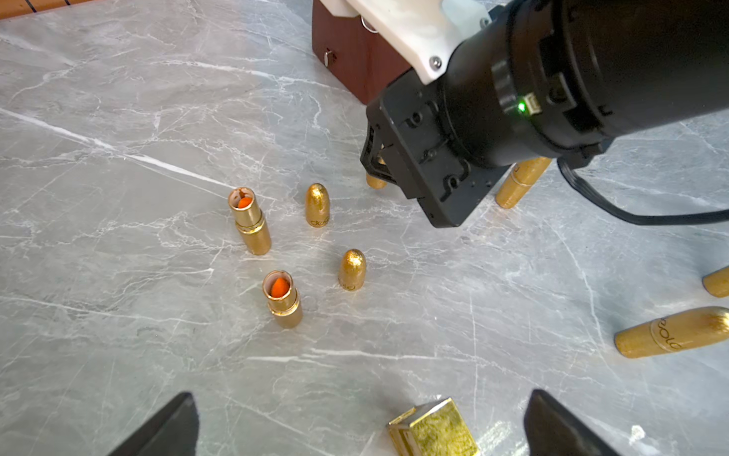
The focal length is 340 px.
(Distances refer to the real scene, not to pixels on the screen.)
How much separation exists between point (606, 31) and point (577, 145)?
0.037m

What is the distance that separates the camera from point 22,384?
20.4 centimetres

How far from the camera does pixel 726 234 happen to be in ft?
0.964

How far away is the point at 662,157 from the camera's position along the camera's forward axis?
1.081 ft

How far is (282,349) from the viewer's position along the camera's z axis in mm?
225

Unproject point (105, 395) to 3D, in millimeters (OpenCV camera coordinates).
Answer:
(-157, 95, 205)

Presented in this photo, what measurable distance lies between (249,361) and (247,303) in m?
0.036

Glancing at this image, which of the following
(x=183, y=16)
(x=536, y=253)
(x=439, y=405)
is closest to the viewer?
(x=439, y=405)

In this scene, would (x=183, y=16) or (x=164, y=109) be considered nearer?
(x=164, y=109)

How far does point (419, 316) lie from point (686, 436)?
0.598 ft

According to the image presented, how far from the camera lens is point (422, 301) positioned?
24.7cm

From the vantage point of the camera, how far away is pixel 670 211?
30.0 cm

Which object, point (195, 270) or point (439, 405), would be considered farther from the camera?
point (195, 270)

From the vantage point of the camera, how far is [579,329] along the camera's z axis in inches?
9.69

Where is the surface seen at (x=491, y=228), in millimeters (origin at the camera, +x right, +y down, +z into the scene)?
(105, 0, 279)

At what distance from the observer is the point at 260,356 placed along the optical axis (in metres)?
0.221

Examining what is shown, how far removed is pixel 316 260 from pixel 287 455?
0.115 meters

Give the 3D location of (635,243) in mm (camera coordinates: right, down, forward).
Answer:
(227, 12, 282)

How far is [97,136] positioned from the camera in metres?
0.289

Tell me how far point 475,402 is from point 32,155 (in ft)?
1.268

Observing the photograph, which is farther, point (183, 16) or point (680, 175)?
point (183, 16)

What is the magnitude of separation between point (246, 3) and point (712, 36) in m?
0.439

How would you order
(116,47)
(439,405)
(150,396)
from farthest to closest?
(116,47)
(150,396)
(439,405)
